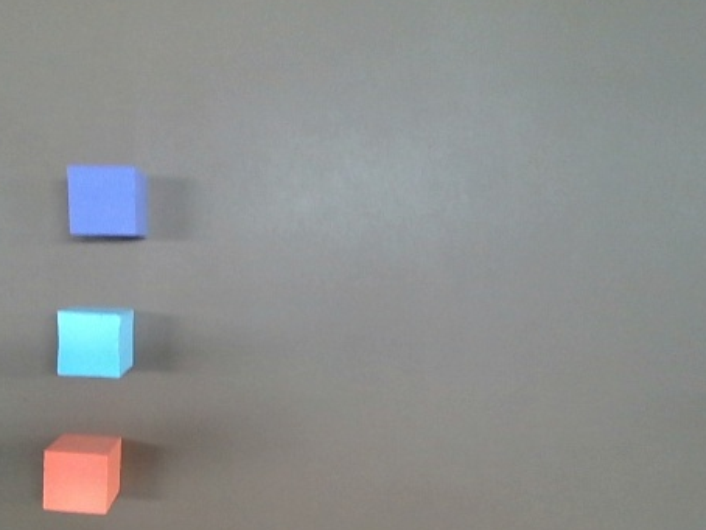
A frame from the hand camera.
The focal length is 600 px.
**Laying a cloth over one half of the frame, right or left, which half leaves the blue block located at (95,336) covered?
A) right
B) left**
B) left

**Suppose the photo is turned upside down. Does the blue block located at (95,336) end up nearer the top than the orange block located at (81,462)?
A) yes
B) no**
B) no

